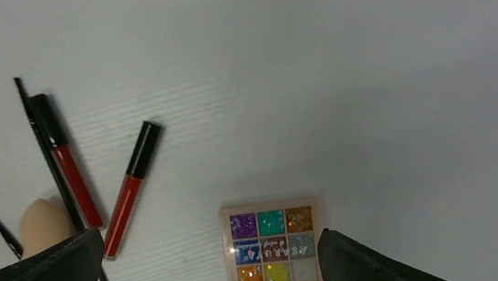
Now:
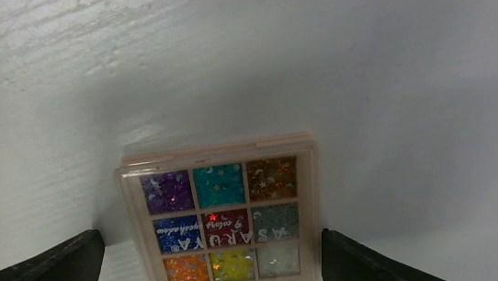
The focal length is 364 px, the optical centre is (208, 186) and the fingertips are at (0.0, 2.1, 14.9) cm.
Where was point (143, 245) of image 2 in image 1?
[227, 258]
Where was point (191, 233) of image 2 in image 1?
[254, 250]
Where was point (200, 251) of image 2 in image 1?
[259, 263]
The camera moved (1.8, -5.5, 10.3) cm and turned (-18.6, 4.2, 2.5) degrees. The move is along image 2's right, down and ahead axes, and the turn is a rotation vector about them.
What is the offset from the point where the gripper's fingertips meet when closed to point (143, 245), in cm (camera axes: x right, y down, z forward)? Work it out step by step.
In image 1: (227, 258)
Lens distortion: small
Corrected for the turn = (227, 258) rotated by (18.6, -4.2, -2.5) degrees = (201, 138)
Shift in y = 138 - 245 = -107 px
Pixels from centre = 138 - 186 = -48 px
Depth = (focal length × move down - pixels from centre × move ahead) / shift = (364 × (-5.5) - (-48) × 10.3) / (-107) = (-2002 - (-494.4)) / (-107) = -1507.6 / (-107) = 14.1 cm
Right of the camera = (x - centre x) × depth / focal length = (143 - 208) × 14.1 / 364 = -2.5 cm
Down from the camera = (y - centre y) × depth / focal length = (245 - 186) × 14.1 / 364 = 2.3 cm
Offset = (right, down, depth) - fingertips = (-2.5, 2.3, 14.1) - (0.0, 2.1, 14.9) = (-2.5, 0.2, -0.8) cm
Between the fingers? maybe
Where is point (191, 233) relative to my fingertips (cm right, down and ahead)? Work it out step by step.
In image 1: (254, 250)
Lens distortion: small
Corrected for the turn = (254, 250) rotated by (18.6, -4.2, -2.5) degrees = (227, 129)
Shift in y = 129 - 233 = -104 px
Pixels from centre = 129 - 186 = -57 px
Depth = (focal length × move down - pixels from centre × move ahead) / shift = (364 × (-5.5) - (-57) × 10.3) / (-104) = (-2002 - (-587.1)) / (-104) = -1414.9 / (-104) = 13.6 cm
Right of the camera = (x - centre x) × depth / focal length = (191 - 208) × 13.6 / 364 = -0.6 cm
Down from the camera = (y - centre y) × depth / focal length = (233 - 186) × 13.6 / 364 = 1.8 cm
Offset = (right, down, depth) - fingertips = (-0.6, 1.8, 13.6) - (0.0, 2.1, 14.9) = (-0.6, -0.3, -1.3) cm
Between the fingers? maybe
